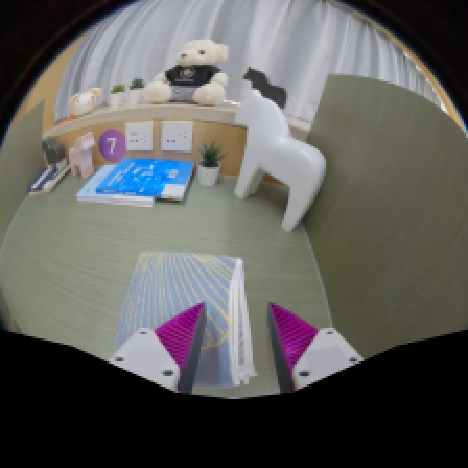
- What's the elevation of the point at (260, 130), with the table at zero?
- It's 18.2 cm up.
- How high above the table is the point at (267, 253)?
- Its height is 0.0 cm.
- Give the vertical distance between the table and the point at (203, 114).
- It's 17.9 cm up.
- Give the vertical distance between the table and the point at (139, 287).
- Its height is 2.4 cm.
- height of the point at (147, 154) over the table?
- It's 4.8 cm up.
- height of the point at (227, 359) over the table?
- Its height is 1.6 cm.
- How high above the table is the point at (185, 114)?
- Its height is 17.5 cm.
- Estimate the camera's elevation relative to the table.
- It's 26.5 cm up.
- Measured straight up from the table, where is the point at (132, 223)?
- It's 0.0 cm up.
